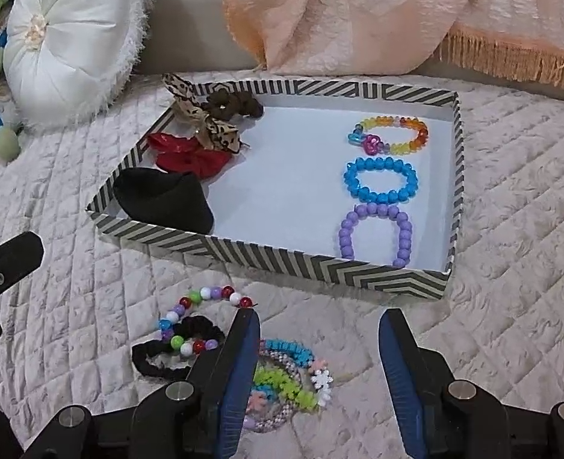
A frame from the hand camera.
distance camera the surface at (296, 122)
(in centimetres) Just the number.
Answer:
40
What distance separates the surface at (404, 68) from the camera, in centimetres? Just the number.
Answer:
43
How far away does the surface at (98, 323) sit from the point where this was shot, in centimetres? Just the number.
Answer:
28
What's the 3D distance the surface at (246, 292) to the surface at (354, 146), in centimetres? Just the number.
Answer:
18
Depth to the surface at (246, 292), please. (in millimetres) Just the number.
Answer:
280
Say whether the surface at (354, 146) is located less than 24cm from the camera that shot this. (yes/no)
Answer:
No
